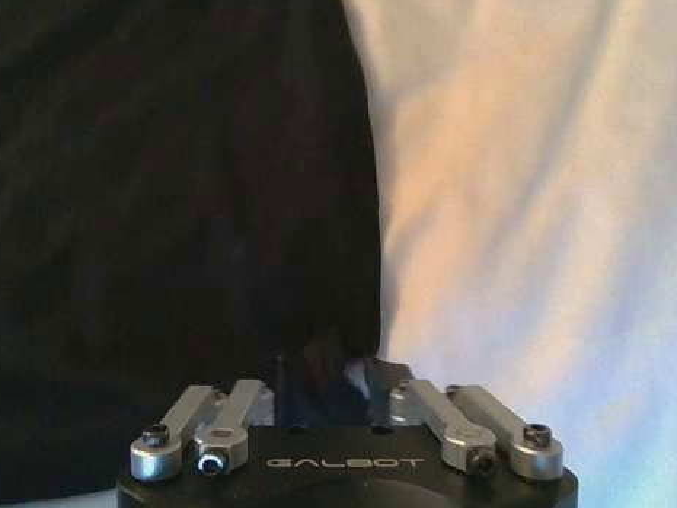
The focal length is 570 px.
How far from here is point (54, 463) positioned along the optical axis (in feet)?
0.816

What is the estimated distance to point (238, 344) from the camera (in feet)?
0.834

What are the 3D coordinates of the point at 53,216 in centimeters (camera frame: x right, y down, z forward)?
(-15.5, -2.1, 29.9)

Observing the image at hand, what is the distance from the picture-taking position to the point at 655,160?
25.5 centimetres

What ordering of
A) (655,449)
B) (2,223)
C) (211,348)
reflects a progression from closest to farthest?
1. (655,449)
2. (211,348)
3. (2,223)

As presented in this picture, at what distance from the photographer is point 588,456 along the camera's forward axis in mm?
223

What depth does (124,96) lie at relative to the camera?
1.043 feet

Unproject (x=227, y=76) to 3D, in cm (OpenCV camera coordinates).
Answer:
(-6.1, -9.7, 30.7)

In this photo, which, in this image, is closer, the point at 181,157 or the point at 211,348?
the point at 211,348

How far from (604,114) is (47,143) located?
296mm

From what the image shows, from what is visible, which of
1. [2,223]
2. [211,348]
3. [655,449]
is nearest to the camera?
[655,449]

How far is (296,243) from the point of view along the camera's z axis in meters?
0.266

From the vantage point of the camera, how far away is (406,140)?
274 mm

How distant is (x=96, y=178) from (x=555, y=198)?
9.22 inches

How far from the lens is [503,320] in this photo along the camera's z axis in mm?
240

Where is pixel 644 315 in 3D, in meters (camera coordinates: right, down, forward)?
(0.121, 0.024, 0.235)

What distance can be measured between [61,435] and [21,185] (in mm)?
146

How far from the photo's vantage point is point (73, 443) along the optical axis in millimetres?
250

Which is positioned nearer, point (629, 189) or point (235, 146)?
point (629, 189)

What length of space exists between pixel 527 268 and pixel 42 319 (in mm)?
229

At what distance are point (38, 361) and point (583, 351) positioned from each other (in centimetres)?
24.2

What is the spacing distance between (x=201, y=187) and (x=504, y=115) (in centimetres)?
15.3
